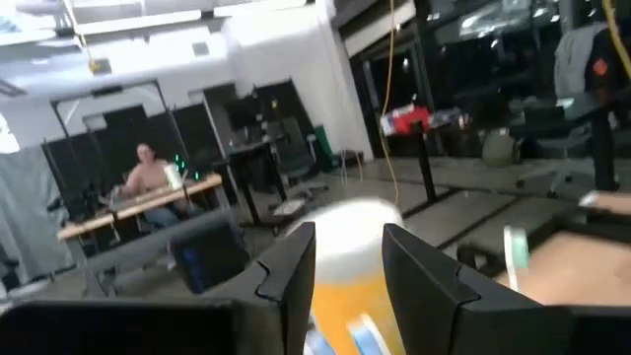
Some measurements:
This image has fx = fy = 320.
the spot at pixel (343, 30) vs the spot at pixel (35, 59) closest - The spot at pixel (35, 59).
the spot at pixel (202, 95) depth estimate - 13.3 ft.
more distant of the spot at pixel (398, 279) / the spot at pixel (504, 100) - The spot at pixel (504, 100).
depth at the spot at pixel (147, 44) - 12.0 ft.
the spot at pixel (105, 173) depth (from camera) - 11.3 ft.
